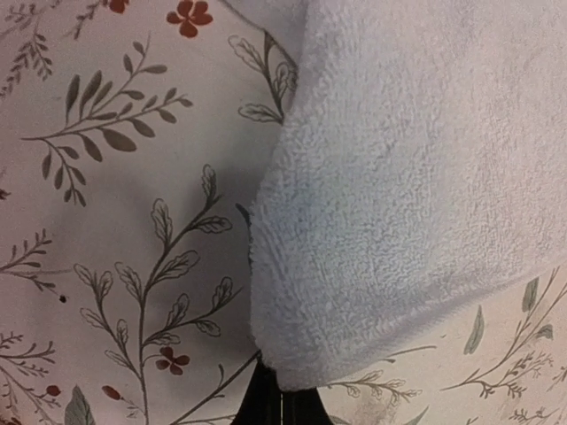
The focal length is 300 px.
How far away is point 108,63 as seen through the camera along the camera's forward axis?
0.286 ft

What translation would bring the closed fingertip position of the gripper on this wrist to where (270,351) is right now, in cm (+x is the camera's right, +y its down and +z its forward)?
(-0.4, -0.7, -0.5)

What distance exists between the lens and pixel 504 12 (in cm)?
10.9

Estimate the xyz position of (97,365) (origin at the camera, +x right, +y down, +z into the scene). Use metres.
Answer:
(-0.070, 0.060, 0.090)

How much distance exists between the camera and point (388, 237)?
3.90 inches

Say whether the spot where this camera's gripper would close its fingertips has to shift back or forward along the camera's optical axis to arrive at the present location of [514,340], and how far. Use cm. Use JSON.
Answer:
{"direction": "forward", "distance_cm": 2.4}

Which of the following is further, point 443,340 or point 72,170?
point 443,340

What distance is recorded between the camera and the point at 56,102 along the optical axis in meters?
0.085

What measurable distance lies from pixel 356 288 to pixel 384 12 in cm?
10.5

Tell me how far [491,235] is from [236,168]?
106 mm

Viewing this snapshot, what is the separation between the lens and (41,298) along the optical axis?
86 mm

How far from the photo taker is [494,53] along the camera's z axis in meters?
0.106

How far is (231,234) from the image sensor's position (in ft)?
0.314

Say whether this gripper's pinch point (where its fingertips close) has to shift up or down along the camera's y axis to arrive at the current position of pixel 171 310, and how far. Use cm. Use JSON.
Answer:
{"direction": "up", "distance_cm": 1.7}

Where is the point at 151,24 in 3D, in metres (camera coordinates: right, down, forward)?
(-0.047, -0.067, 0.089)

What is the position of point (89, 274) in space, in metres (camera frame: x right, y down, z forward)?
(-0.067, 0.023, 0.089)

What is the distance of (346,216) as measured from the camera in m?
0.097

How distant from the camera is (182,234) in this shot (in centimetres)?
9.4

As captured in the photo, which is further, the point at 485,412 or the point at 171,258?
the point at 485,412

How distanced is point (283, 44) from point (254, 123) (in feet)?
0.103

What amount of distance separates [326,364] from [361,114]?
0.287 ft

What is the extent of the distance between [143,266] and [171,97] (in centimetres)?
5.7

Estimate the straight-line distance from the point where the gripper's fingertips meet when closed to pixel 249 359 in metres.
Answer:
0.012
